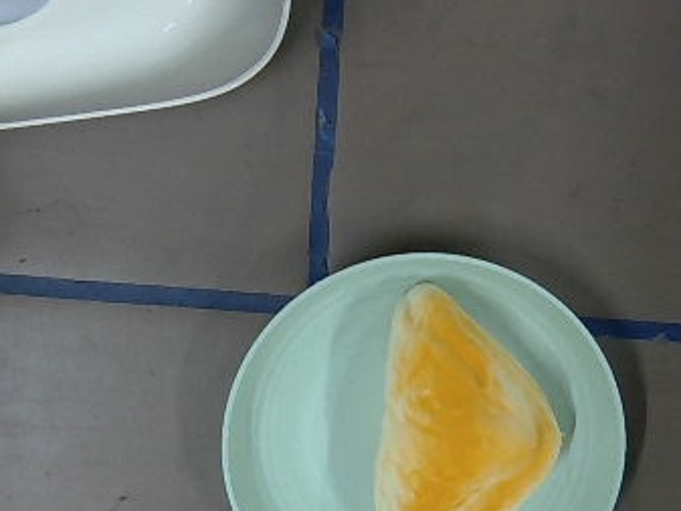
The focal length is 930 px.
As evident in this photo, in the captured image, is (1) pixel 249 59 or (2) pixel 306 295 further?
(2) pixel 306 295

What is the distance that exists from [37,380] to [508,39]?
29.1 cm

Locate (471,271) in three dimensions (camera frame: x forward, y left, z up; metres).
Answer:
(0.450, -0.064, -0.008)

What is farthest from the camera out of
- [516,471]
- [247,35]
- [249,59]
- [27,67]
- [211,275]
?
[211,275]

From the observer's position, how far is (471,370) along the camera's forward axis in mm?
435

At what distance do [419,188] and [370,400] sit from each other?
0.111 metres

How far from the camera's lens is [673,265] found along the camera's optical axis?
18.25 inches

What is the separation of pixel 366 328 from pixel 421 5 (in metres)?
0.159

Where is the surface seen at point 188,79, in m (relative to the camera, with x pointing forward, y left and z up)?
(0.369, 0.058, 0.068)

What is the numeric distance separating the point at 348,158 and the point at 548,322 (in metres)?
0.127

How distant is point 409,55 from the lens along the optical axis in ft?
1.490

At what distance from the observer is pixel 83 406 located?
0.486 meters

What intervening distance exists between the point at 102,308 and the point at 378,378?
0.144 m

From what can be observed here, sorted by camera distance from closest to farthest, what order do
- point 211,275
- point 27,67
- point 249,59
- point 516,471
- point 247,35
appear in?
point 27,67
point 247,35
point 249,59
point 516,471
point 211,275

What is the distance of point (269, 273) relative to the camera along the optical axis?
1.550 ft

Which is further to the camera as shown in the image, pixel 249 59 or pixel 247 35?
pixel 249 59

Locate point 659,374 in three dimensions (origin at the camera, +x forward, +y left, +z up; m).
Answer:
(0.472, -0.165, -0.061)

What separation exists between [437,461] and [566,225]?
134mm

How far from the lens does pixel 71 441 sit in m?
0.489

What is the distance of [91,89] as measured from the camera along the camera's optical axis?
0.323 metres

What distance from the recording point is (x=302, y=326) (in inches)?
18.09

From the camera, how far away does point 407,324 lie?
445 mm

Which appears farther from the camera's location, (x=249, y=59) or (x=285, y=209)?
(x=285, y=209)
